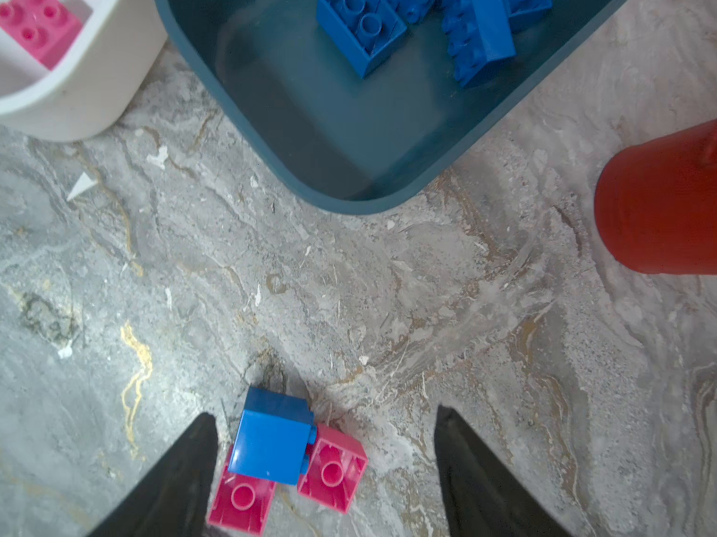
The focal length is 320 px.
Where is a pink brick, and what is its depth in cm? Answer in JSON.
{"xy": [36, 21], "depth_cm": 17.6}
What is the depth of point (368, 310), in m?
0.211
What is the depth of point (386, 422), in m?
0.210
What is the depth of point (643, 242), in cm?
20.9
